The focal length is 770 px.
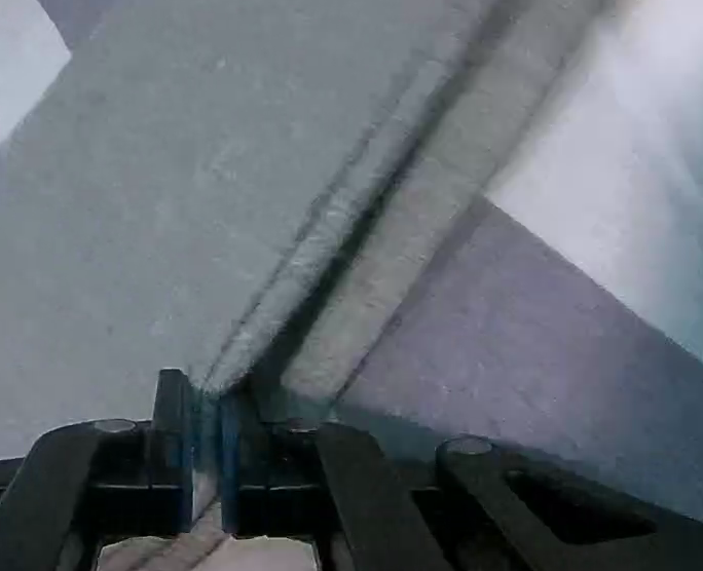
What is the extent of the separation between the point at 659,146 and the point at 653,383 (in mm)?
38

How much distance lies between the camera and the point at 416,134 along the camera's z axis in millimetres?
133

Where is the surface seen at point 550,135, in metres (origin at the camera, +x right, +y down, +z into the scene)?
(0.033, -0.023, 0.119)

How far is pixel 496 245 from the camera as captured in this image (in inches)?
4.68

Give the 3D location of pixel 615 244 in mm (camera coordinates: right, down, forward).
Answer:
(41, -5, 113)

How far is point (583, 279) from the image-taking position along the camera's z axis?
0.108 m

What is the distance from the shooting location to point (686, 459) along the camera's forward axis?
0.096 m

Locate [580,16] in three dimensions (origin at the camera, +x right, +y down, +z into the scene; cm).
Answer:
(4.0, -4.4, 12.0)

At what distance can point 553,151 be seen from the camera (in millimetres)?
118

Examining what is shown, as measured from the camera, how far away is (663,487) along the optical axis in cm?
9.7

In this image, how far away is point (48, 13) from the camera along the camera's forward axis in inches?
13.42

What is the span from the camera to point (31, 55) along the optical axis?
12.96 inches

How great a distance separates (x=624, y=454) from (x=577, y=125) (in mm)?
50

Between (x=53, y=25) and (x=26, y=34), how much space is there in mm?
40

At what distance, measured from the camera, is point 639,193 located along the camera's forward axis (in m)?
0.115
